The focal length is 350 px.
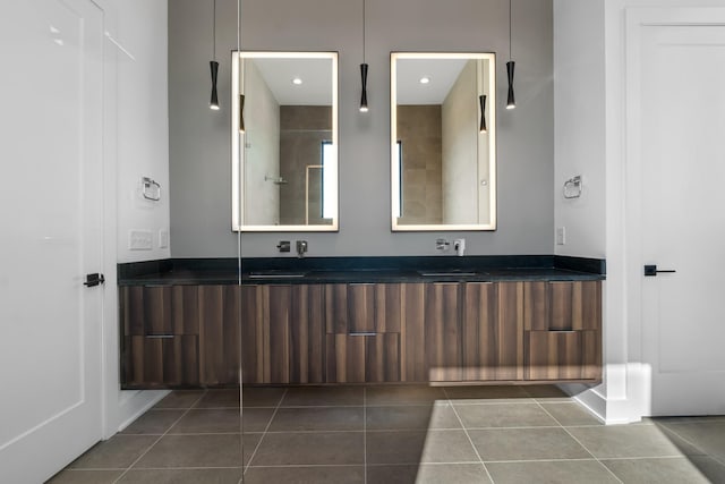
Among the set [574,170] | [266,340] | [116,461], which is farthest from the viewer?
[574,170]

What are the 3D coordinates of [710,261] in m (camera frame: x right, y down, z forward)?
(1.88, 0.10, 1.91)

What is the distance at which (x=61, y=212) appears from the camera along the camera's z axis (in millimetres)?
925

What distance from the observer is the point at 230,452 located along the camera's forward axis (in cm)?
119

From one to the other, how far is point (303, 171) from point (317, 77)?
681 millimetres

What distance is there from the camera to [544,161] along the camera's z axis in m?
2.43

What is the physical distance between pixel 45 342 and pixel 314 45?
212cm

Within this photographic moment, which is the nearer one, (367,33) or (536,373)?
(536,373)

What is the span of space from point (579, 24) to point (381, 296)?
205 cm

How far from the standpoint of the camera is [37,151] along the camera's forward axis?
2.56ft

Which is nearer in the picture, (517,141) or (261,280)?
(261,280)

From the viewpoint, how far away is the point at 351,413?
1.88 meters

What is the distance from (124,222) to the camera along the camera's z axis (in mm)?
1049

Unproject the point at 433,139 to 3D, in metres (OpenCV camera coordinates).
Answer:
(0.44, -0.63, 2.20)

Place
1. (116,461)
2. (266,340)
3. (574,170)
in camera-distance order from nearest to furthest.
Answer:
(116,461) < (266,340) < (574,170)

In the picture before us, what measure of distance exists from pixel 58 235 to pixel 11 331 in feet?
0.98

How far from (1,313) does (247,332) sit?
1.03 metres

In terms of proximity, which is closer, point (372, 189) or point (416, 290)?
point (416, 290)

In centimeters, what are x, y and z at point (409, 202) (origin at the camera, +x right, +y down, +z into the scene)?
(31, -26, 233)

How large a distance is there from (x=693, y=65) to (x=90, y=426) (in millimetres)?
3081

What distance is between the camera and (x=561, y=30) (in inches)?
92.4

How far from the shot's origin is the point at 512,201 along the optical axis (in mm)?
2434

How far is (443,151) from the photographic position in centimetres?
220
